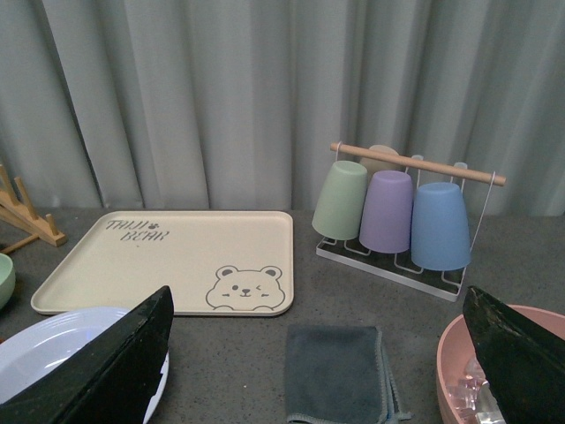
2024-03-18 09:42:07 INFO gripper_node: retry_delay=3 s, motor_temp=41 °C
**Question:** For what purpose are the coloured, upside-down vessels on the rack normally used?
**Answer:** Holding drinks

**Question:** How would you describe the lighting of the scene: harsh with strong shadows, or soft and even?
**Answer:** Soft and even

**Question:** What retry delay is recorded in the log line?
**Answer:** The recorded retry delay is 3 s.

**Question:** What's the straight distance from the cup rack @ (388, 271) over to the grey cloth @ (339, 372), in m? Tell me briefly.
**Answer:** Around 0.205 meters, point to point.

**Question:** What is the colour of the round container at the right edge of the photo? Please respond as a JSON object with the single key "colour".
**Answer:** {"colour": "pink"}

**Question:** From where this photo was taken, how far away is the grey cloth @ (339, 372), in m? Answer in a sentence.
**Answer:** Its depth is about 0.402 meters.

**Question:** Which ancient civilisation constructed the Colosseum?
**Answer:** The Romans

